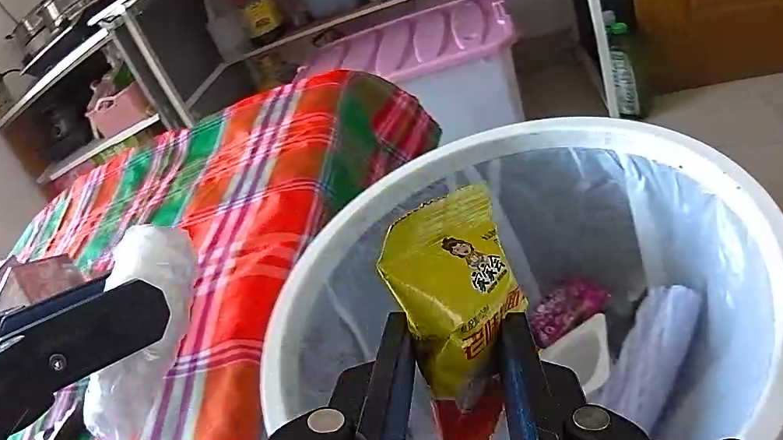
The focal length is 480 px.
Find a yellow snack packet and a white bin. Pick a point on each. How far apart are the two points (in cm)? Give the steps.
Yellow snack packet: pixel (456, 290), depth ≈ 10.7 cm
White bin: pixel (779, 232), depth ≈ 16.2 cm
Difference in the image plane ≈ 13.3 cm
Depth difference = 16.2 - 10.7 = 5.5 cm
Straight-line distance = √(difference in the image plane² + depth difference²) = √(13.3² + 5.5²) = 14.4 cm
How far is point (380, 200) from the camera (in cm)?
27.6
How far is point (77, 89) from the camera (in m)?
1.095
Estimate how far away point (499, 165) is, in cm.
29.0
